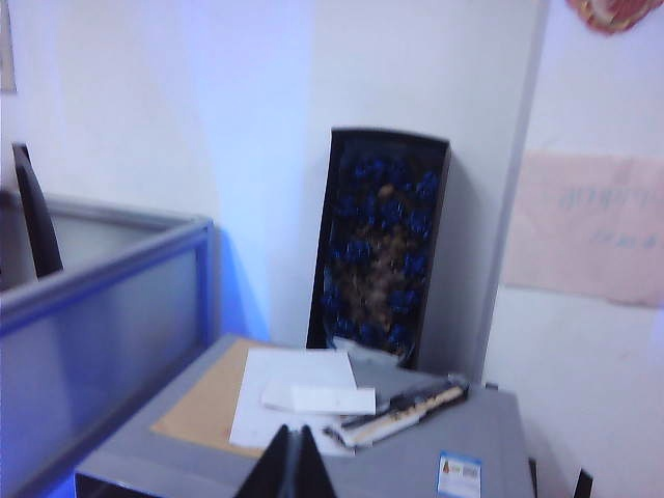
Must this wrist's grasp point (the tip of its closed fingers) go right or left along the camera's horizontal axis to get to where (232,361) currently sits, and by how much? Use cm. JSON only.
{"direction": "left", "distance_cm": 14.1}

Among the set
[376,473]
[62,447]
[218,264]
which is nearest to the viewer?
[376,473]

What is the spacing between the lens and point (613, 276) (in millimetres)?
708

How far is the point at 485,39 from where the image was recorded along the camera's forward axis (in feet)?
2.764

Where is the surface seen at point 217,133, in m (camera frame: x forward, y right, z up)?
(1.035, -0.264, 0.250)

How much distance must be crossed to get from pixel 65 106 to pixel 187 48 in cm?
36.6

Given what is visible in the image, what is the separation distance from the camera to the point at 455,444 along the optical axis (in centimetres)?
54.8

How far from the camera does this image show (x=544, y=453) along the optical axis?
2.647 feet

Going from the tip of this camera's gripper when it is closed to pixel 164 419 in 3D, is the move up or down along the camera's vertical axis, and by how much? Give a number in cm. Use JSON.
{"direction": "down", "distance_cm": 16.1}

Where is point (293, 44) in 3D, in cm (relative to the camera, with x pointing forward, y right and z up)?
(93.7, -8.9, 40.2)

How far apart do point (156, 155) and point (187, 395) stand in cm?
68.3

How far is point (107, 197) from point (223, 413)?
0.808 meters

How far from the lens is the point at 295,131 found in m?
0.981

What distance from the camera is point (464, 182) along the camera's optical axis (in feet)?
2.987

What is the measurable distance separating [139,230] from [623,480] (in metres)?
1.105

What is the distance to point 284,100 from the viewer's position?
97.0 cm

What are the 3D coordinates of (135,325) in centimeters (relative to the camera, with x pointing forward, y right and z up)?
(85.1, -36.4, -14.0)

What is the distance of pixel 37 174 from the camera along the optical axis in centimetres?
121.1

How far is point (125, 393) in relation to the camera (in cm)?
84.9

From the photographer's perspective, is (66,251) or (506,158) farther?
(66,251)

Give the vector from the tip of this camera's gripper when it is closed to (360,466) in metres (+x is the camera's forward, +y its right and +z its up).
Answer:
(0.406, 0.033, -0.195)

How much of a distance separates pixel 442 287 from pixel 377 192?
0.247 metres

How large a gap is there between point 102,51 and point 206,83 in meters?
0.271

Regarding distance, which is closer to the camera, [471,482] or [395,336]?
[471,482]

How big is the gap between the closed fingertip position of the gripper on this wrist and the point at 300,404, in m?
0.516

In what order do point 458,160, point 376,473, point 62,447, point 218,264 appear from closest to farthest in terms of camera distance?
point 376,473 → point 62,447 → point 458,160 → point 218,264

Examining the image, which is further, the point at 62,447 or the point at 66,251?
the point at 66,251
